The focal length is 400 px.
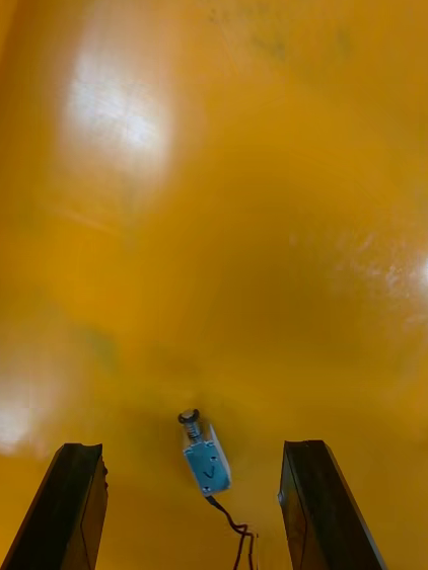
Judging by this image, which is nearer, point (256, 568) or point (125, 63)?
point (125, 63)

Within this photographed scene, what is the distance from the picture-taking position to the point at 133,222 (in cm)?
11.5

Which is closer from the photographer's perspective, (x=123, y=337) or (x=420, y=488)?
(x=123, y=337)

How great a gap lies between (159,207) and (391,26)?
81mm

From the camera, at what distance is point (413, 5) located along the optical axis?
0.106 m

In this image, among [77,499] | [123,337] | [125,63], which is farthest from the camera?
[123,337]

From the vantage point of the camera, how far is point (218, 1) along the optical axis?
10.2 centimetres

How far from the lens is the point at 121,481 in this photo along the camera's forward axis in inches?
5.43

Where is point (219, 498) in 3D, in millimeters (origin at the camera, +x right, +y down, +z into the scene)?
(2, 75, 143)

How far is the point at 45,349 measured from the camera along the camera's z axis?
0.405 feet

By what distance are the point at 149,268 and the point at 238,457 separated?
72 millimetres

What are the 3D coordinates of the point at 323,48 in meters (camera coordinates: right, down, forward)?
(0.030, -0.065, 0.107)

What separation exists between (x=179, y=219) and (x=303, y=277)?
4.2cm

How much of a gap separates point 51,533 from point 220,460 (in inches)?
2.47

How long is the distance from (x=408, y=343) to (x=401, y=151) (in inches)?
2.41

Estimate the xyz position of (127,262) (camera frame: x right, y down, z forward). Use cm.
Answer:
(-2.6, -0.7, 11.8)

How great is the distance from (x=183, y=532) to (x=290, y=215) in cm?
11.8

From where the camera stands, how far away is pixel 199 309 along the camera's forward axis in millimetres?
124

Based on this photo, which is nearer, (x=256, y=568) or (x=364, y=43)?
(x=364, y=43)

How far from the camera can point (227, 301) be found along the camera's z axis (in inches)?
4.88

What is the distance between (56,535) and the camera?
2.93 inches

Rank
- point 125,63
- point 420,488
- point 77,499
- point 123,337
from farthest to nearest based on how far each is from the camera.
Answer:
point 420,488 > point 123,337 > point 125,63 > point 77,499

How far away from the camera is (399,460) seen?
0.144m
